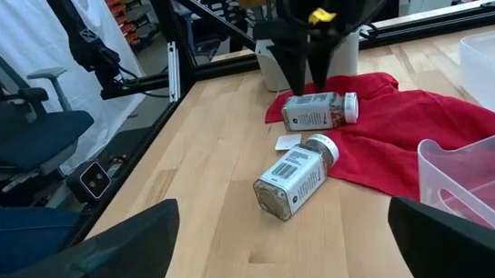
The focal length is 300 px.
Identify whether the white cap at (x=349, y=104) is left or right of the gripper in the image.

right

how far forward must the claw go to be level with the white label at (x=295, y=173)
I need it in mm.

about 197 mm

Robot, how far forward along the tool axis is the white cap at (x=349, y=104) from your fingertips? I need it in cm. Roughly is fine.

about 32 cm

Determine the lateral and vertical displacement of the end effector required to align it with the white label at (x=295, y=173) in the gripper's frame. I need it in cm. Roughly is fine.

right by 3 cm, down by 7 cm

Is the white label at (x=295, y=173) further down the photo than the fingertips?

no

